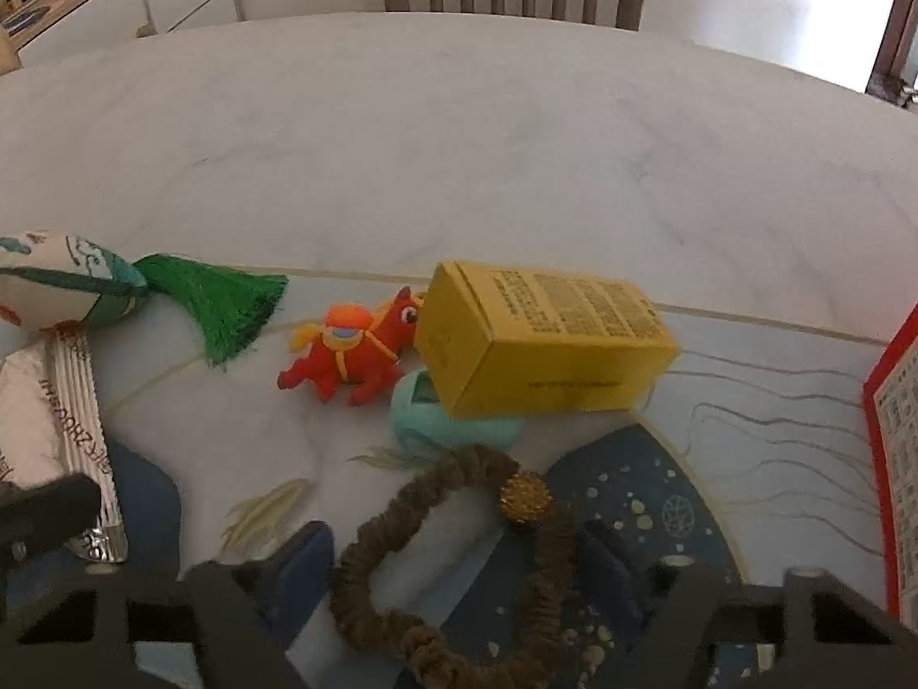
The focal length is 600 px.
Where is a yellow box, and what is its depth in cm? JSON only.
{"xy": [509, 342], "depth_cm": 14.1}
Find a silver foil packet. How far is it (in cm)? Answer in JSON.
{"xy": [40, 393], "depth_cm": 17.0}
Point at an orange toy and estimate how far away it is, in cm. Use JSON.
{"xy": [357, 345], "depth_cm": 19.1}
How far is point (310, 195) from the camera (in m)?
0.265
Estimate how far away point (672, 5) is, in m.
0.880
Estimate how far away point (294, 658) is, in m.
0.150
